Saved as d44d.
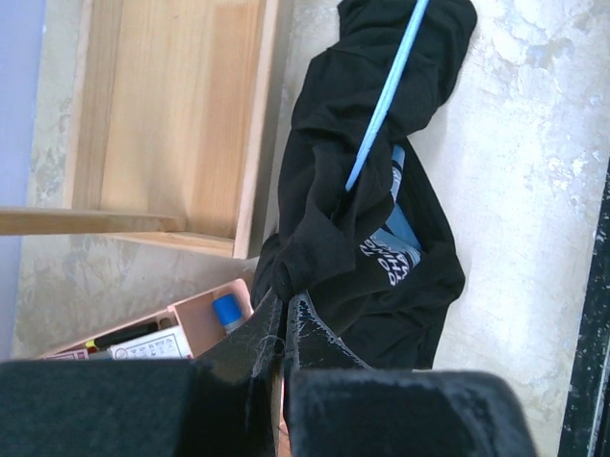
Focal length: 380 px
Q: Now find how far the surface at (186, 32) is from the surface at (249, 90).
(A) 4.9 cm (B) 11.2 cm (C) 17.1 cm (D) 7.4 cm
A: B
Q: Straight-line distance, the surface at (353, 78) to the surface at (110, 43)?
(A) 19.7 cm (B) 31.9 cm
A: B
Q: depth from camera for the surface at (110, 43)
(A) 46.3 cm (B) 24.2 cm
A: A
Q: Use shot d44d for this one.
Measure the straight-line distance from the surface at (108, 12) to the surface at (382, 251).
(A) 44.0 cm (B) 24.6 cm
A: A
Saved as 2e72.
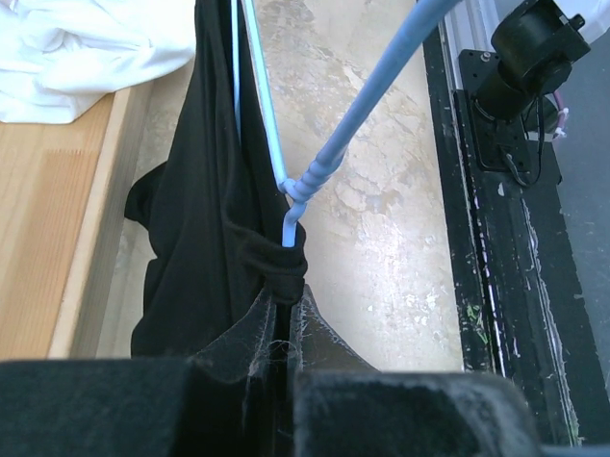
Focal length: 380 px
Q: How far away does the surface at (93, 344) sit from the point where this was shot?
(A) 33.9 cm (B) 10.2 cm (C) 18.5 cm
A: A
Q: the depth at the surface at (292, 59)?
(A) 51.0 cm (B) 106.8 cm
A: A
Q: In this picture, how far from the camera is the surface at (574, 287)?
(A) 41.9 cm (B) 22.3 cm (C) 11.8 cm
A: A
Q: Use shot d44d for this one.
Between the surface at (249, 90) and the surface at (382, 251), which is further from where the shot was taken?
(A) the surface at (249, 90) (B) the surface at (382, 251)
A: A
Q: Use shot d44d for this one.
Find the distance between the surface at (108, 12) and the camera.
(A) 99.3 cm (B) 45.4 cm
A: B
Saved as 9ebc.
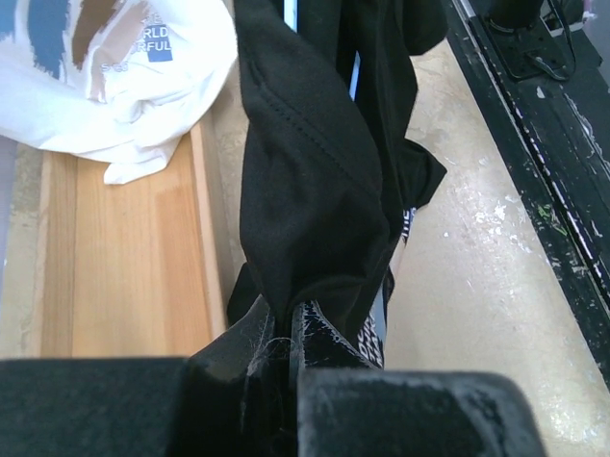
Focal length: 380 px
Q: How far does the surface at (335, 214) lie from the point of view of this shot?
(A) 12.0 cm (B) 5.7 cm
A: A
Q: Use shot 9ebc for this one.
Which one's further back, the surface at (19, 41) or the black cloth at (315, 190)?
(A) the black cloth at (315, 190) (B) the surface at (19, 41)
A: B
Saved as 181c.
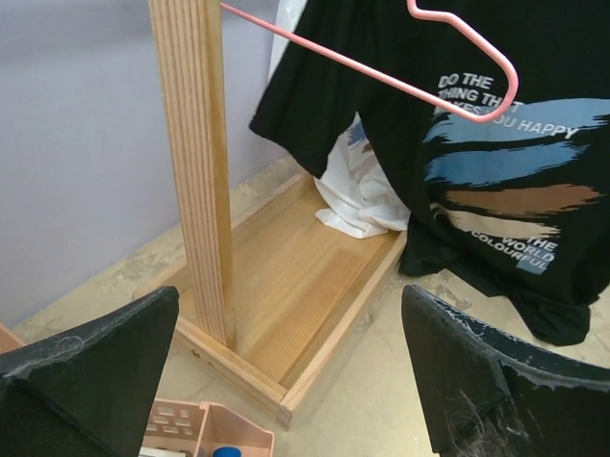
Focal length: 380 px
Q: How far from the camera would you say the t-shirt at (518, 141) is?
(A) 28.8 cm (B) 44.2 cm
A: B
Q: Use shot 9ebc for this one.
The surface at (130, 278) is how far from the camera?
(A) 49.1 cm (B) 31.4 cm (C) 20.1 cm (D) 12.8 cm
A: A
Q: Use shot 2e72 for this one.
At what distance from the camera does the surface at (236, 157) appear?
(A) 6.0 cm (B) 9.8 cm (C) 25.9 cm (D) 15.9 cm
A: D
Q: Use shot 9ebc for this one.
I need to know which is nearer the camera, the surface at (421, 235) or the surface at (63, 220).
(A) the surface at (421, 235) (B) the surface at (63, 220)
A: A
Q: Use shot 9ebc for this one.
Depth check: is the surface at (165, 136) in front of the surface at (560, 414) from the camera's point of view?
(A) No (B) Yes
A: A
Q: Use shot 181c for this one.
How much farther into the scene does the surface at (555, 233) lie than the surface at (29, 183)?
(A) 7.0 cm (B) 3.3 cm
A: A
